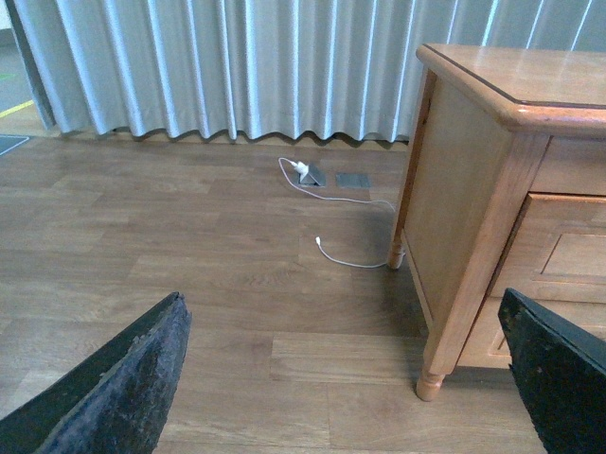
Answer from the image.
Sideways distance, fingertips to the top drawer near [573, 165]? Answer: Right: 27.2 cm.
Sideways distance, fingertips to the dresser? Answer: Right: 21.5 cm.
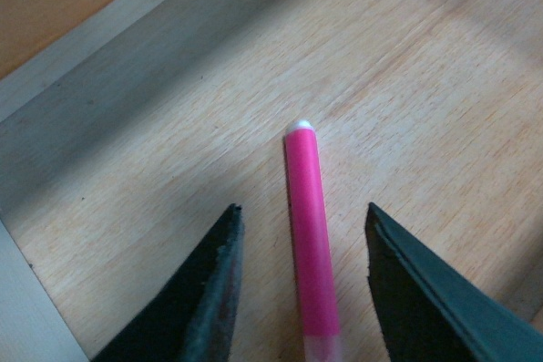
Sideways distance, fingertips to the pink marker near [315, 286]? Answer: Right: 1.3 cm.
